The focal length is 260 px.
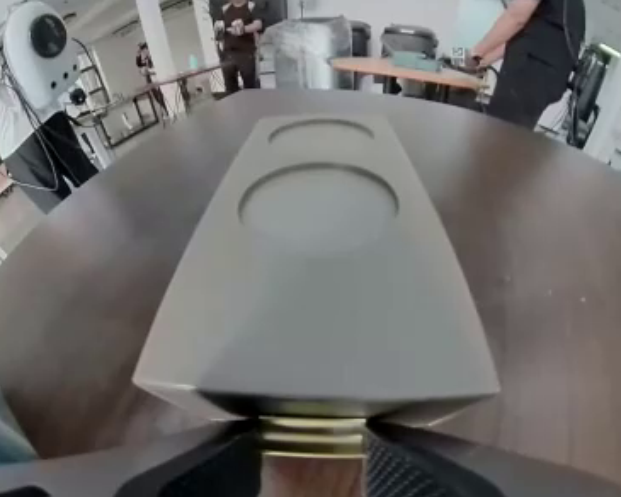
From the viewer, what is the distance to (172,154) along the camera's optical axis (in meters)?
0.399

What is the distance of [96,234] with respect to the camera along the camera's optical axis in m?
0.258

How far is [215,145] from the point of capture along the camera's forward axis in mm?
401

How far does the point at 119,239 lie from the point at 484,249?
36.0 cm

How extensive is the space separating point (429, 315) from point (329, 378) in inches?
1.41

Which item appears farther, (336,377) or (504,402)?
(504,402)

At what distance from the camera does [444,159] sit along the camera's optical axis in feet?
1.088

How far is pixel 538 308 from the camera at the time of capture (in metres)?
0.159

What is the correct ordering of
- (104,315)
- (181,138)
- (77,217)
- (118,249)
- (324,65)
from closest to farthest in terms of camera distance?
(104,315) < (118,249) < (77,217) < (181,138) < (324,65)

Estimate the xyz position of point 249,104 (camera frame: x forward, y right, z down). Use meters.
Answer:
(0.582, -0.141, -0.342)

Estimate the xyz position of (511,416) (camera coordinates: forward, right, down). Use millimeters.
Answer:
(108, 121, 93)

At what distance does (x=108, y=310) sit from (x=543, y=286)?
368mm

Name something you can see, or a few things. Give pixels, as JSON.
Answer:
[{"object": "small brass knob", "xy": [313, 438]}, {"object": "grey box", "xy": [320, 283]}]

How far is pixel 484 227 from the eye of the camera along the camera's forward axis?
8.92 inches

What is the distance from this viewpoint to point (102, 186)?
35.2cm

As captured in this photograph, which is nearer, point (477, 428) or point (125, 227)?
point (477, 428)

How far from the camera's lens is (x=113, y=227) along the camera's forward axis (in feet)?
0.862

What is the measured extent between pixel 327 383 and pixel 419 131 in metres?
0.455
